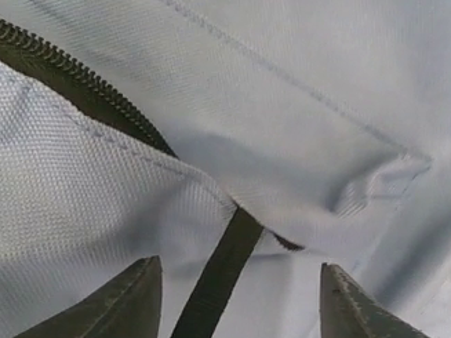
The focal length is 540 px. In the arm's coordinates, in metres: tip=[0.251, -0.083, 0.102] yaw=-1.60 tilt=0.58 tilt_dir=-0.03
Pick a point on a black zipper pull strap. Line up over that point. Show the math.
Black zipper pull strap: pixel (203, 309)
Spot straight below the gripper: (240, 273)
Error right in the picture ≈ -0.009 m
Error up in the picture ≈ -0.005 m
Picture right, in the arm's axes = (cos(yaw), sin(yaw)) = (cos(-1.60), sin(-1.60)) = (-0.029, -1.000)
Picture up, in the arm's axes = (-sin(yaw), cos(yaw)) = (1.000, -0.029)
Move = error right · picture right + error up · picture up = -0.009 · (-0.029, -1.000) + (-0.005) · (1.000, -0.029) = (-0.005, 0.009) m
New position = tip + move = (0.251, -0.083) + (-0.005, 0.009) = (0.246, -0.074) m
Length of the move = √((-0.005)² + 0.009²) = 0.010 m
Lined up to begin with (within 0.02 m)? 0.010 < 0.02, so yes
